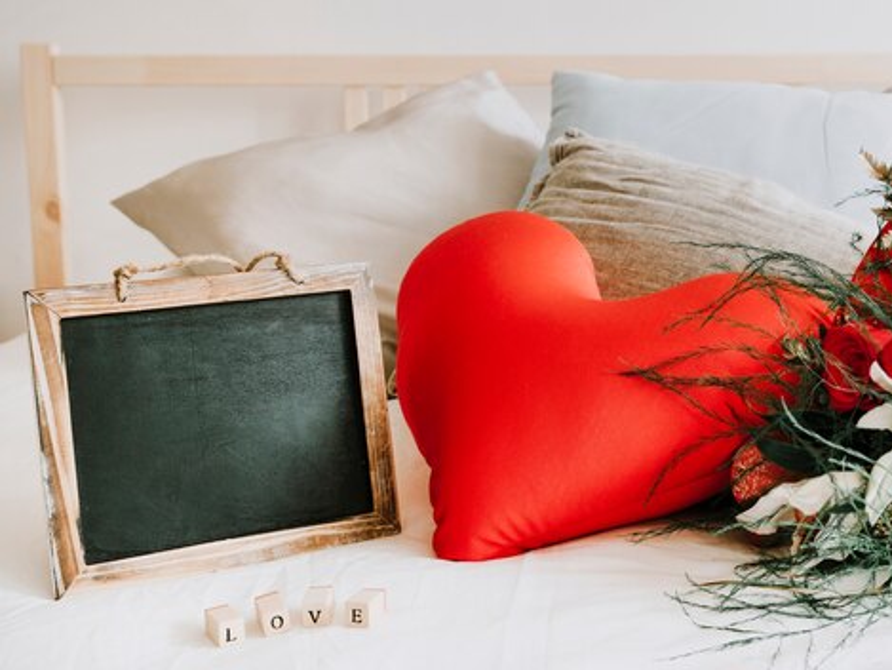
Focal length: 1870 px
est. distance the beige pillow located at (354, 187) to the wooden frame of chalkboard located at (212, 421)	0.7 m
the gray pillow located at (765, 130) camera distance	2.3 m
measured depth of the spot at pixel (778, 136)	2.3 m
